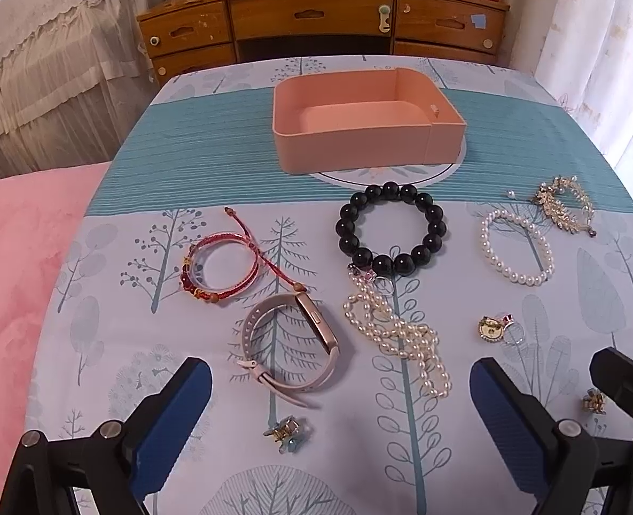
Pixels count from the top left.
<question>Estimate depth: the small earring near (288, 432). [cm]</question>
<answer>17.0 centimeters</answer>
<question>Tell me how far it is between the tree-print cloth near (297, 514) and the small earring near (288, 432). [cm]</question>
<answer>5.4 centimeters</answer>
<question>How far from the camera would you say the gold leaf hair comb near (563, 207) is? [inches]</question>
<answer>9.8 inches</answer>
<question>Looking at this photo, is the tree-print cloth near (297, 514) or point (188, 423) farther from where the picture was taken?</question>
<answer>The tree-print cloth near (297, 514)</answer>
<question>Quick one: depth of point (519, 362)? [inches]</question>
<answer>7.3 inches</answer>
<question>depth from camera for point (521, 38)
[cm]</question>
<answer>61.3 centimeters</answer>
